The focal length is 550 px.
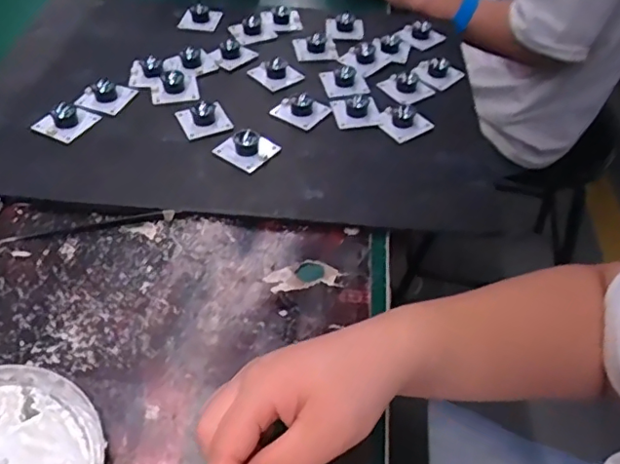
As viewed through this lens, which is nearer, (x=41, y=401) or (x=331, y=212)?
(x=41, y=401)

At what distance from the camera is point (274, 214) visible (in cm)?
43.8

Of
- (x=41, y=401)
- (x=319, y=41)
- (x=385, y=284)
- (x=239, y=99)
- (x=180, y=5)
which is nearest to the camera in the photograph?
(x=41, y=401)

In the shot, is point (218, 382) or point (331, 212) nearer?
point (218, 382)

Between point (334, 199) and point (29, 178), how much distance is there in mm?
249

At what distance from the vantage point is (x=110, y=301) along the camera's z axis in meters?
0.38

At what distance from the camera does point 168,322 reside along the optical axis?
0.38 metres

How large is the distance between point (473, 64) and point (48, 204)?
2.332 ft

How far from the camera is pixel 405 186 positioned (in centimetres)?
47.1

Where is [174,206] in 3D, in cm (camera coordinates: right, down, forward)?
(-10.7, -2.0, 43.6)

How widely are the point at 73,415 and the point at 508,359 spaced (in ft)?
0.84

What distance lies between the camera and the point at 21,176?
1.489ft

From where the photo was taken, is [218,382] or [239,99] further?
[239,99]

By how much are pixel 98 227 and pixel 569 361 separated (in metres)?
0.34

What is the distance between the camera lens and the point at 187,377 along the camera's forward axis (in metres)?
0.35

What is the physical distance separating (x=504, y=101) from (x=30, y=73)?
0.66m

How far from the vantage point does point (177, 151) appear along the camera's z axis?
0.47m

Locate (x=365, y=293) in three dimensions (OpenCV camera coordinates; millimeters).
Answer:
(39, 44, 396)

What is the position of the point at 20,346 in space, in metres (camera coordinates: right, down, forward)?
(-0.185, 0.073, 0.356)

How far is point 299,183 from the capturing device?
0.46 meters

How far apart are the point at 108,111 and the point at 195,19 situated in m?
0.19

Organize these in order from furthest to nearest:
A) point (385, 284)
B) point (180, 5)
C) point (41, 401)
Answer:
1. point (180, 5)
2. point (385, 284)
3. point (41, 401)

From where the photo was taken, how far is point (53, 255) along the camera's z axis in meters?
0.41
